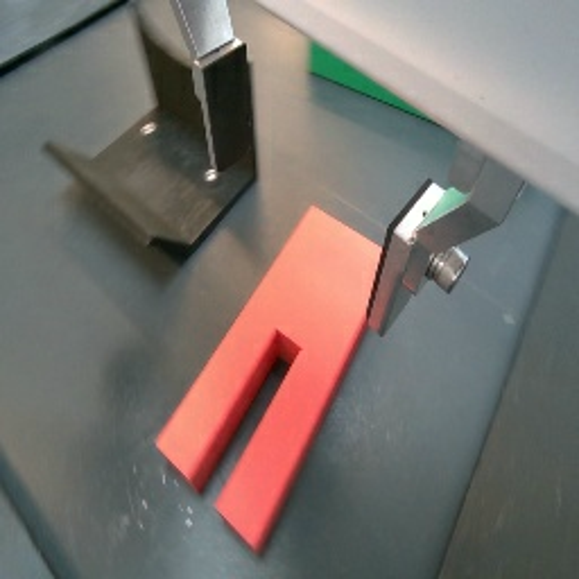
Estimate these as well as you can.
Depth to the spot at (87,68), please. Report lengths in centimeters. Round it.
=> Approx. 37 cm
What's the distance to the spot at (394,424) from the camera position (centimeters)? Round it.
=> Approx. 20 cm
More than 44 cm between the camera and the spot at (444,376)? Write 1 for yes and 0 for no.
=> 0
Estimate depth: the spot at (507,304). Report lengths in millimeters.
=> Approx. 237 mm
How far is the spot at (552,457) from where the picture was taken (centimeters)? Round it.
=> Approx. 16 cm
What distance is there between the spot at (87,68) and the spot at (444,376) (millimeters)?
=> Approx. 405 mm
